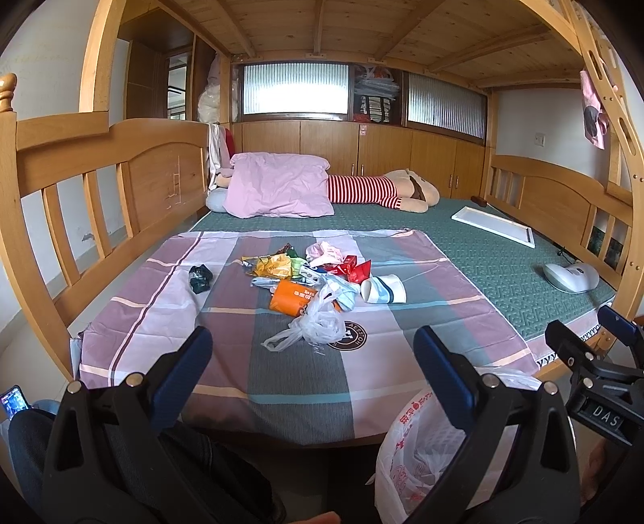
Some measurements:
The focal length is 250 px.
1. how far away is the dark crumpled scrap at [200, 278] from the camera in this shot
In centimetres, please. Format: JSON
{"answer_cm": 52.7}
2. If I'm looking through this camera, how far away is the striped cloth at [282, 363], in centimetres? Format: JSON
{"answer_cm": 37.9}
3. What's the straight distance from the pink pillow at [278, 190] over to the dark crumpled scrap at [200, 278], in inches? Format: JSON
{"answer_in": 25.8}
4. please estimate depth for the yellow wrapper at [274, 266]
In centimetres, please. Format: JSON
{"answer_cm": 56.5}
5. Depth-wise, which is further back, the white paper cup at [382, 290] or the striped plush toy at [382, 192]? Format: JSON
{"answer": "striped plush toy"}
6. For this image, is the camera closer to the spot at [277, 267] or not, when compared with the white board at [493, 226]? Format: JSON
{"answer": true}
